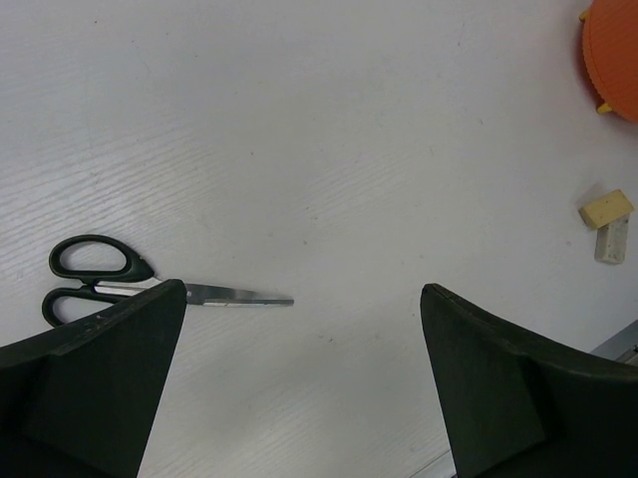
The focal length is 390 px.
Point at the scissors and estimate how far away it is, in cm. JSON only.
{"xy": [103, 286], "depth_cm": 24.7}
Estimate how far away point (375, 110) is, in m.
0.303
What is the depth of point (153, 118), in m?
0.266
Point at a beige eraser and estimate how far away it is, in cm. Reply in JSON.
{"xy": [612, 206], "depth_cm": 32.4}
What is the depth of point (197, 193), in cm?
26.9
